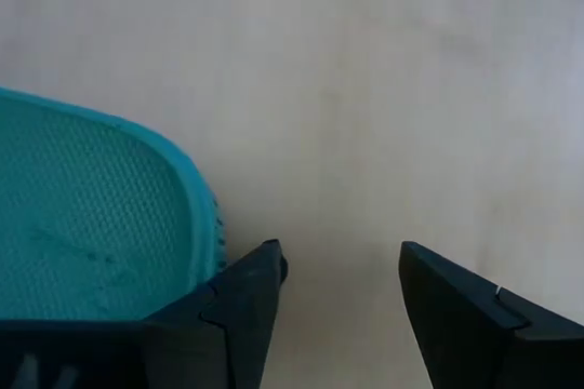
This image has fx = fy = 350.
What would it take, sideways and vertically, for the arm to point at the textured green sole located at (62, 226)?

8.0 cm to the left, 1.3 cm up.

